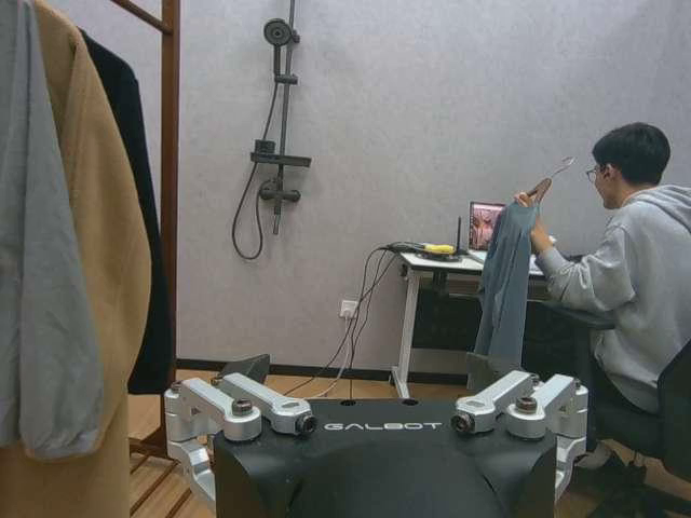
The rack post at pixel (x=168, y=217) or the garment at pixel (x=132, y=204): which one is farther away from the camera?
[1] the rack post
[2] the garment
1

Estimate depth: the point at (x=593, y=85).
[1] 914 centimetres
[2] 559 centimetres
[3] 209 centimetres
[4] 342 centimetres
3

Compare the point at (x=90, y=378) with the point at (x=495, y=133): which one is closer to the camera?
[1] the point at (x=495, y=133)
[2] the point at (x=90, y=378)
2

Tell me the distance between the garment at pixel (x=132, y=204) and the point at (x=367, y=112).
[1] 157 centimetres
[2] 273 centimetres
1

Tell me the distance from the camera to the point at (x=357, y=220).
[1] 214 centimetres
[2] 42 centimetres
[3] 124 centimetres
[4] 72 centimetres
1

